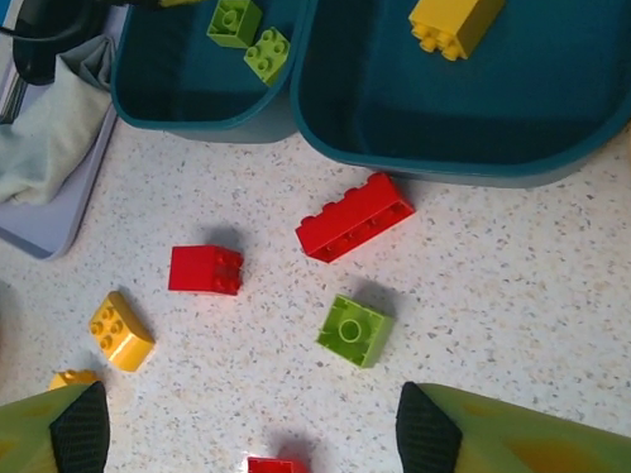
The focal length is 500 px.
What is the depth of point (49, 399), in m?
0.082
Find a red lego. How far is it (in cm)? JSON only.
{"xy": [373, 206], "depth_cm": 27.7}
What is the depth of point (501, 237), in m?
0.266
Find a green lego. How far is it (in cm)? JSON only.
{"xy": [357, 331], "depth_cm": 28.4}
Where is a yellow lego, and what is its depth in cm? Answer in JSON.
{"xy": [460, 3], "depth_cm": 26.9}
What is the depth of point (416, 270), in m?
0.288
